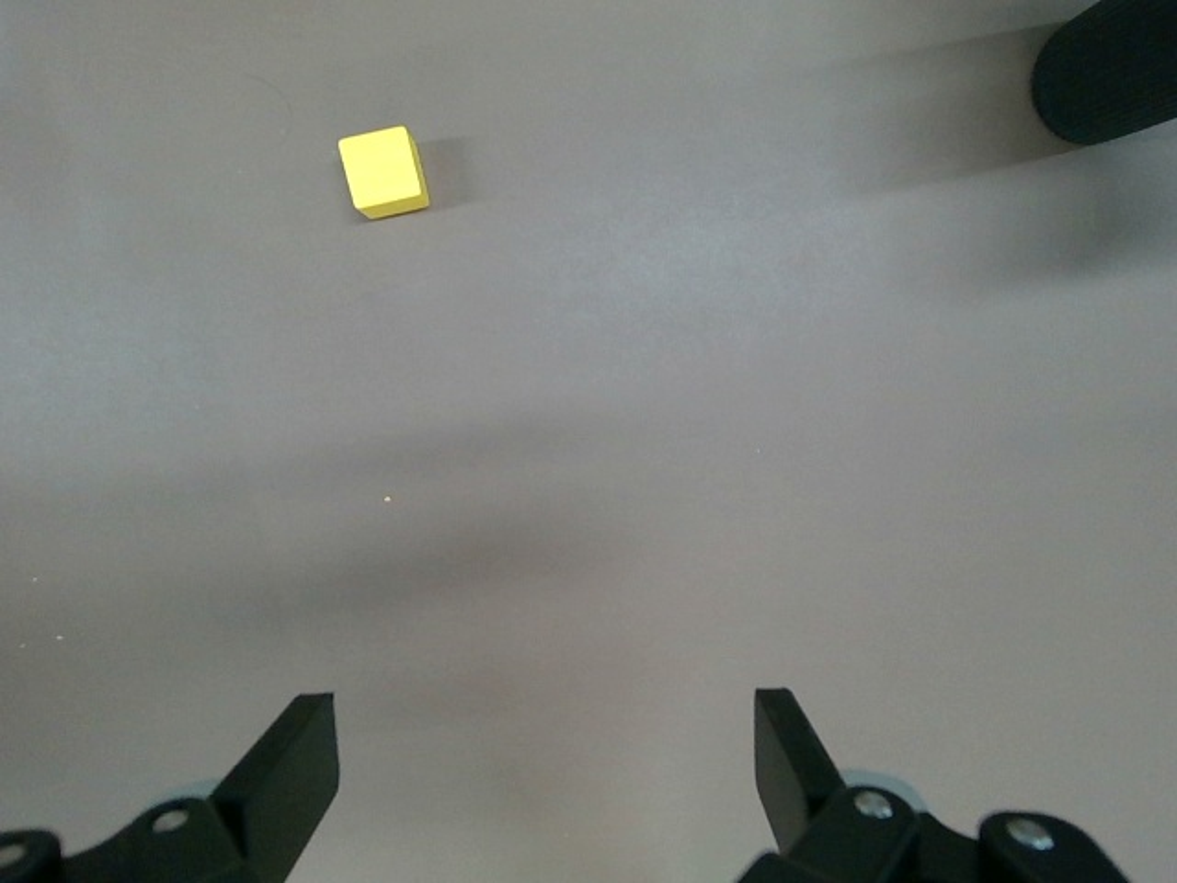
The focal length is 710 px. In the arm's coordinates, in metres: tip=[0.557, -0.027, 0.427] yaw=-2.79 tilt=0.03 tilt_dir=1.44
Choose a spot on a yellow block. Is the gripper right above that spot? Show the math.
Yellow block: pixel (381, 164)
Where the gripper would land: (581, 445)
Offset right in the image: about -0.137 m
Offset up in the image: about 0.210 m
Image right, in the arm's axes = (cos(yaw), sin(yaw)) = (cos(-2.79), sin(-2.79)) = (-0.939, -0.344)
Image up, in the arm's axes = (-sin(yaw), cos(yaw)) = (0.344, -0.939)
Move = offset right * image right + offset up * image up = -0.137 * (-0.939, -0.344) + 0.210 * (0.344, -0.939) = (0.201, -0.150) m
New position = tip + move = (0.557, -0.027) + (0.201, -0.150) = (0.758, -0.177) m
Length of the move = sqrt(0.201^2 + (-0.150)^2) = 0.251 m
Lined up (within 0.02 m)? 0.251 >= 0.02, so no
